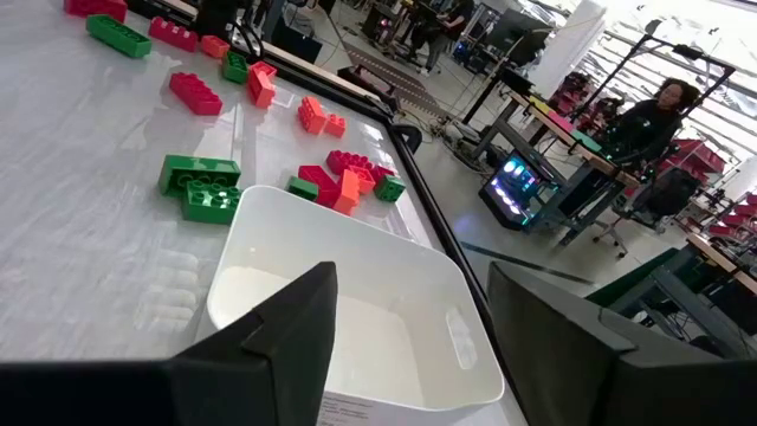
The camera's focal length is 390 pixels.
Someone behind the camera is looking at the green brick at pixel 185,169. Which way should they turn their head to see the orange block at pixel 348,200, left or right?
right
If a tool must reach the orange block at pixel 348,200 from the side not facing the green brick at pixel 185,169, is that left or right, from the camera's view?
right
